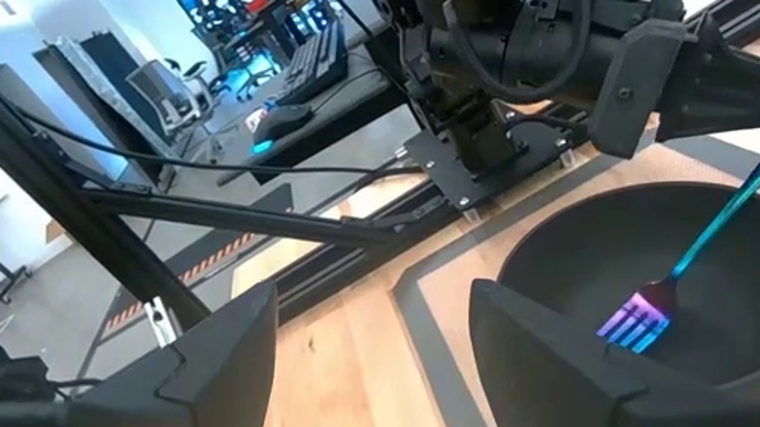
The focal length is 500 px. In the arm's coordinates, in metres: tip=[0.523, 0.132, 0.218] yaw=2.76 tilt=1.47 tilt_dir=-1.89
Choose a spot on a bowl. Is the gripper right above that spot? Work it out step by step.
Bowl: pixel (563, 267)
Going straight down, the gripper lands: below the image
Gap right in the image: about 0.060 m
Gap up in the image: about 0.181 m
Image right, in the arm's axes = (cos(yaw), sin(yaw)) = (cos(2.76), sin(2.76)) = (-0.928, 0.372)
Image up, in the arm's axes = (-sin(yaw), cos(yaw)) = (-0.372, -0.928)
Move = gap right * image right + gap up * image up = 0.060 * (-0.928, 0.372) + 0.181 * (-0.372, -0.928) = (-0.123, -0.146) m
Target = tip + move = (0.523, 0.132) + (-0.123, -0.146) = (0.400, -0.014) m
Distance to move = sqrt((-0.123)^2 + (-0.146)^2) = 0.191 m
Lined up (within 0.02 m)? 0.191 >= 0.02, so no
